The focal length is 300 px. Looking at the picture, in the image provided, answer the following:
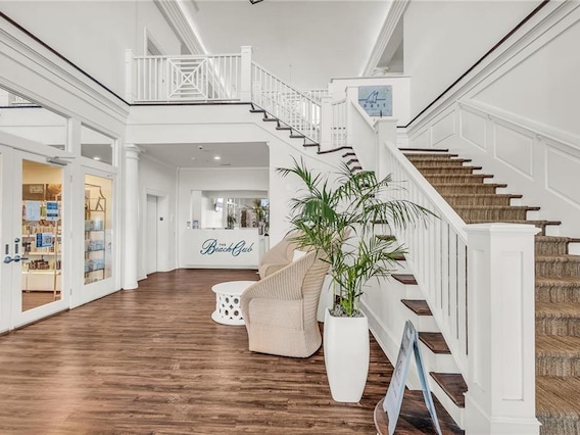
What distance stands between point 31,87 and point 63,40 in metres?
1.00

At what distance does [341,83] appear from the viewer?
22.3 ft

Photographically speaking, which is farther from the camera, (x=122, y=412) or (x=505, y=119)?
(x=505, y=119)

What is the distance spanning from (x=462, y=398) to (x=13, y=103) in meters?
5.09

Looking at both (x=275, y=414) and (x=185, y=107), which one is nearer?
(x=275, y=414)

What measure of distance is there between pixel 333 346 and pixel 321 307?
70.5 inches

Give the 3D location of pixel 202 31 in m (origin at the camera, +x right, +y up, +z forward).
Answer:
(-2.37, 5.03, 7.88)

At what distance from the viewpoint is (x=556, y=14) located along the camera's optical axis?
3.00 meters

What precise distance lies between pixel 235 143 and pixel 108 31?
110 inches

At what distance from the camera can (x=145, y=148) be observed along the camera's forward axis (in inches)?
230

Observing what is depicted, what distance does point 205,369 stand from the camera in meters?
2.50

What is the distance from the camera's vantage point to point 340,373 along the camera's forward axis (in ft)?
6.70

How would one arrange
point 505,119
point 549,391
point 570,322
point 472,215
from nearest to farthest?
1. point 549,391
2. point 570,322
3. point 472,215
4. point 505,119

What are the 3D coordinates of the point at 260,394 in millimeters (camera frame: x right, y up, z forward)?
(-217, -1297, 2156)

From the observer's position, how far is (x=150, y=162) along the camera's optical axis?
673cm

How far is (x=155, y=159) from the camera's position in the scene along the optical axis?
6857mm

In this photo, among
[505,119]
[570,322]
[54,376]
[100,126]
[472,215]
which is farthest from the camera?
[100,126]

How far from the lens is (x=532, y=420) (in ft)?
4.61

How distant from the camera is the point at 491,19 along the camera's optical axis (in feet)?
13.4

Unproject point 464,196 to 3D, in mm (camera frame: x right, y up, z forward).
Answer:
(1912, 231, 3328)

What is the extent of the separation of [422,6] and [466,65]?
7.47 ft

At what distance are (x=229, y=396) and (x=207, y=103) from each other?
16.0 ft

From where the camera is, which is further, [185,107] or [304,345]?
[185,107]
